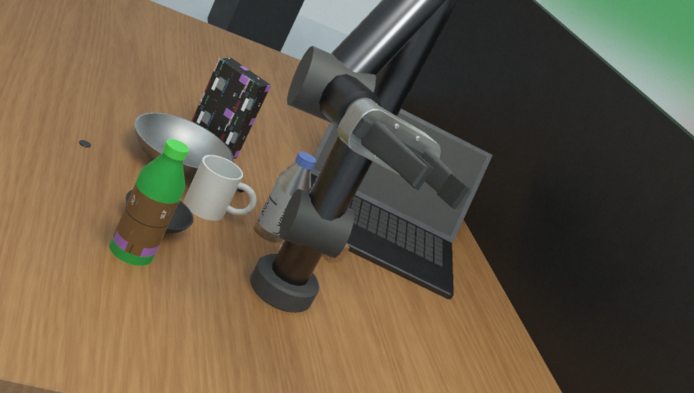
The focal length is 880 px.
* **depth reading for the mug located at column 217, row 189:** 1.32 m
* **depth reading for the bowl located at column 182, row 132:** 1.51 m
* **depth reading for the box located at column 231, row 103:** 1.52 m
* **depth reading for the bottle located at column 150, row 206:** 1.11 m
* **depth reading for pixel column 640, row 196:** 1.37 m
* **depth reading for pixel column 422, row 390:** 1.22 m
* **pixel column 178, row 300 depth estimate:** 1.13 m
